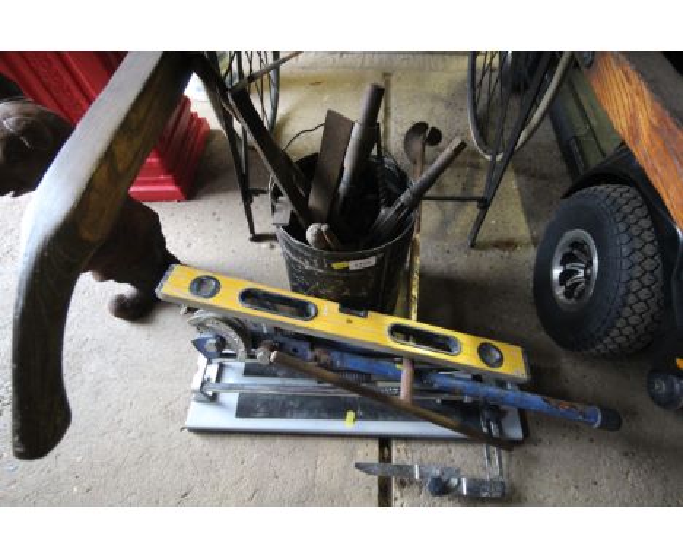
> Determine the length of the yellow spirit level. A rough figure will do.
It's 62 cm long.
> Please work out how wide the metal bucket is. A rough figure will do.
I'd estimate 24 cm.
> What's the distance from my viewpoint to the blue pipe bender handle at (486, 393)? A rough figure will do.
Somewhere near 82 cm.
